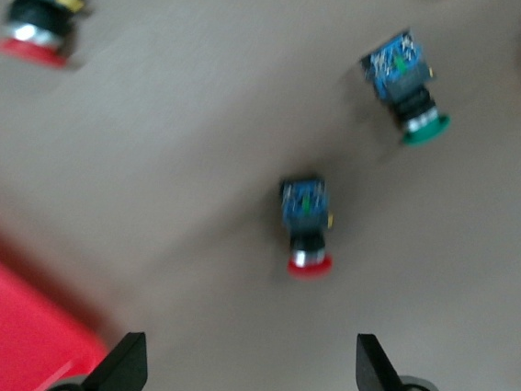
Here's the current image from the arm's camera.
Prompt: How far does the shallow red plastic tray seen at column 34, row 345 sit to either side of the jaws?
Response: 19.8 centimetres to the left

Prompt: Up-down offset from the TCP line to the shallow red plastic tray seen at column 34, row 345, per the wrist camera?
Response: 7.0 centimetres down

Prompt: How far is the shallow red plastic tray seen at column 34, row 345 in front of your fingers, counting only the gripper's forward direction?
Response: 13.5 centimetres

